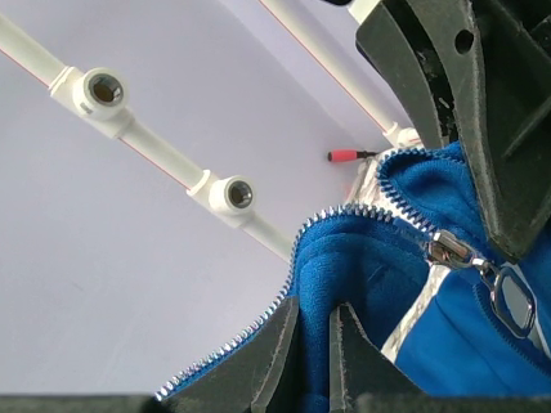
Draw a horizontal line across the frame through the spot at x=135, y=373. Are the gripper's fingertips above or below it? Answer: above
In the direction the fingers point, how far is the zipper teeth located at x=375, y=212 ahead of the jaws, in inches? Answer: 0.8 in
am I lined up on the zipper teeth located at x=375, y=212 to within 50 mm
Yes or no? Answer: yes
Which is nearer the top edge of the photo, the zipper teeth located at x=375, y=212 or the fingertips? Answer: the zipper teeth located at x=375, y=212
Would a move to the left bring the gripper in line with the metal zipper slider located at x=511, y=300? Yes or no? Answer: no
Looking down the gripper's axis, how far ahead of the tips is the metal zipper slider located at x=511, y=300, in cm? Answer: 1.3 cm
